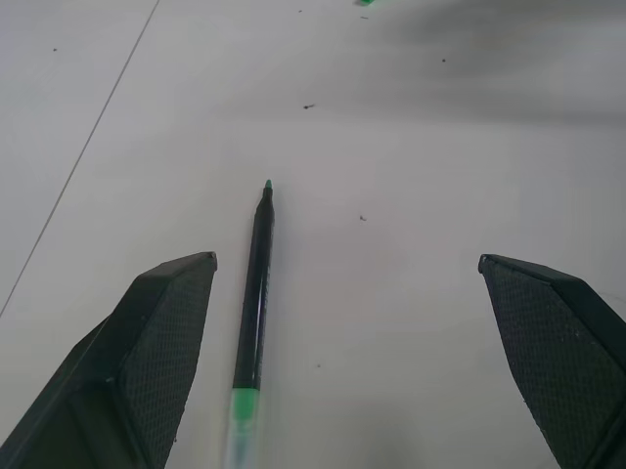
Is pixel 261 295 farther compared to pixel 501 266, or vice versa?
pixel 261 295

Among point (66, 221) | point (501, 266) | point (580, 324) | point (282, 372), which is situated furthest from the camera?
point (66, 221)

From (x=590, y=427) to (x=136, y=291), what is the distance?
8.3cm

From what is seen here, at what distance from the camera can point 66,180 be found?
232 mm

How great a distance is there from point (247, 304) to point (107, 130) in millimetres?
168

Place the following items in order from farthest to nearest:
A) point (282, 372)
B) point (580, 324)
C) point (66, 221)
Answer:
1. point (66, 221)
2. point (282, 372)
3. point (580, 324)

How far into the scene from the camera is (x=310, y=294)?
169 millimetres

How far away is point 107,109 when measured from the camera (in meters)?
0.26

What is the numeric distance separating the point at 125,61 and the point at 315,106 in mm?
163

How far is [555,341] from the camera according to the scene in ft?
0.24

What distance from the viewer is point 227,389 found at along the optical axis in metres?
0.15

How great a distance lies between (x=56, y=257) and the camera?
0.670ft

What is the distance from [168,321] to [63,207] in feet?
0.63

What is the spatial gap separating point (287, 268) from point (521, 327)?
10.9 cm

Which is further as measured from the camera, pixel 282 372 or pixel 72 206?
pixel 72 206

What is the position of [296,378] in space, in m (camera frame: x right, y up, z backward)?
(-0.006, -0.056, -0.151)

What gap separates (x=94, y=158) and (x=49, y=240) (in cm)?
5.8

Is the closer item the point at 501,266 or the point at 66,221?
the point at 501,266

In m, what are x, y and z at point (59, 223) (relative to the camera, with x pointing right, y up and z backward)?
(-0.143, 0.007, -0.216)

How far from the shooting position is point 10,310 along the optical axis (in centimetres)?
19.2

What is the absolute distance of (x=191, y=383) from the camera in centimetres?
8.3

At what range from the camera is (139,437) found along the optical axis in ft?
0.20

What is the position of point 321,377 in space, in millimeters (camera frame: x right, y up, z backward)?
(3, -55, -149)
